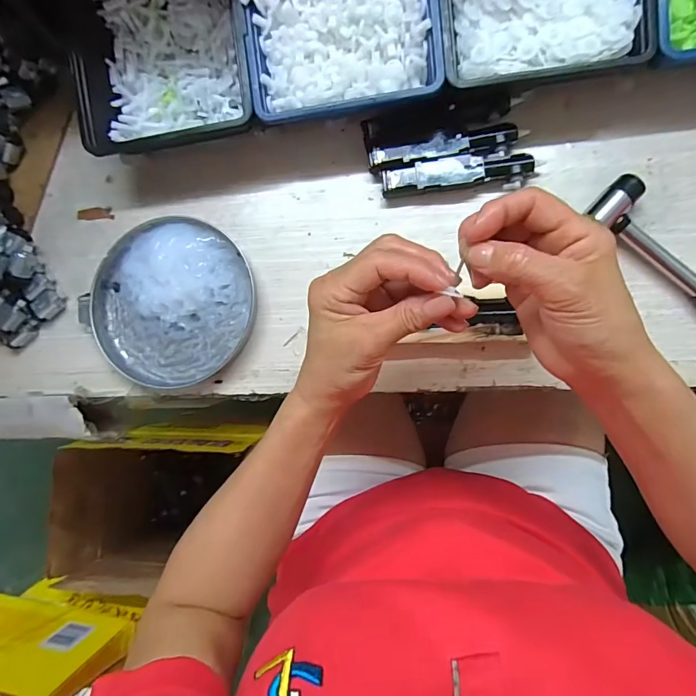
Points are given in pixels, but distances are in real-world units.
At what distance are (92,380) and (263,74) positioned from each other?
30.0cm

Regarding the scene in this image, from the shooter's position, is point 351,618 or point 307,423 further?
point 307,423

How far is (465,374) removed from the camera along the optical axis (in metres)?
0.349

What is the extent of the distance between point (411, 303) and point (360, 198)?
16.5 cm

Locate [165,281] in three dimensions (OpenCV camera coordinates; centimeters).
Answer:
(-15.5, -5.7, 36.2)

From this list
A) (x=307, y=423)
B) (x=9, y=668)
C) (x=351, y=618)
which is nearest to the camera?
(x=351, y=618)

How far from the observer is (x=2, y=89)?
1.262ft

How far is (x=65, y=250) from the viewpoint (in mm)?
399

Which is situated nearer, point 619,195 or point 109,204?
point 619,195

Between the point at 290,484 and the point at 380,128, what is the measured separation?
0.941ft

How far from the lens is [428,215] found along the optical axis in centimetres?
35.8

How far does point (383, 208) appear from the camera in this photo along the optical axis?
0.363m

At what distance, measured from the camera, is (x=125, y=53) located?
36.0 centimetres

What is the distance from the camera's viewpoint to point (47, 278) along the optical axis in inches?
15.54

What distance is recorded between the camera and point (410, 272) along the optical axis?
22.6cm

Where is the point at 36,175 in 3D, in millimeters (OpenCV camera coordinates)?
(-298, -165, 405)

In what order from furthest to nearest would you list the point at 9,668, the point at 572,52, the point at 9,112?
the point at 9,668, the point at 9,112, the point at 572,52

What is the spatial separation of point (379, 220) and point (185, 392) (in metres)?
0.224

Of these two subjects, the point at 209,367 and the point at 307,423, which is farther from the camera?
the point at 209,367

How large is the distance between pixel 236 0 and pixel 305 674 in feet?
1.410

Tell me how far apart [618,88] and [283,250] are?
0.307 meters

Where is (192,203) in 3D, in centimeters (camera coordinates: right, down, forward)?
(-14.3, -13.4, 39.1)

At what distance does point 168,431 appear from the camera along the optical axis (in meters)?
0.792
